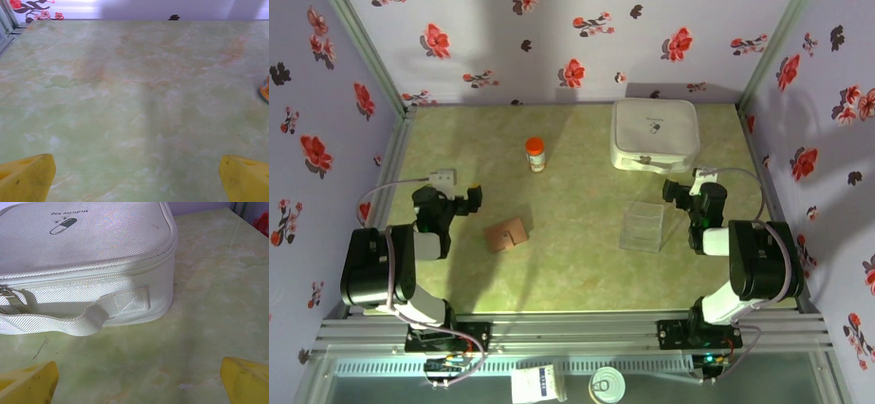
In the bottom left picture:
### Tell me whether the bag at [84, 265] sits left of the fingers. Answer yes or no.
yes

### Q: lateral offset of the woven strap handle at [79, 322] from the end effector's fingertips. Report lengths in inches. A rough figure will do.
left: 2 in

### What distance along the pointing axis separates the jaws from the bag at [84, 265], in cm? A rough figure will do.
6 cm

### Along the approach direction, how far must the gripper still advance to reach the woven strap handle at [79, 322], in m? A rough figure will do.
0.06 m

